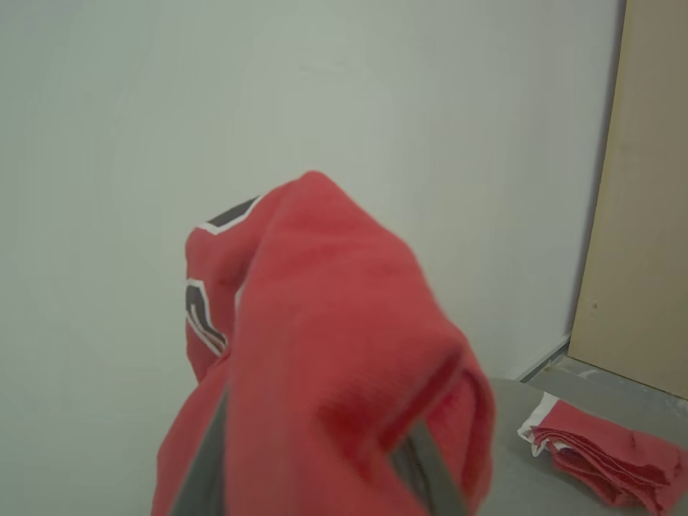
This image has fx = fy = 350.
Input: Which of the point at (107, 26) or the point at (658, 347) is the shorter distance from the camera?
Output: The point at (107, 26)
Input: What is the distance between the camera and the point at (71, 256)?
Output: 320 millimeters
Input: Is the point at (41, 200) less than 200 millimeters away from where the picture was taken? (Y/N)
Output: N
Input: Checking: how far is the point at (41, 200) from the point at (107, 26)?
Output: 187 millimeters
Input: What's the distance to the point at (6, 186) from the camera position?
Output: 280 millimeters
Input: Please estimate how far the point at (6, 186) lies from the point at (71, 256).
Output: 85 millimeters
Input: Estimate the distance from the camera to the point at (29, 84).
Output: 282 millimeters
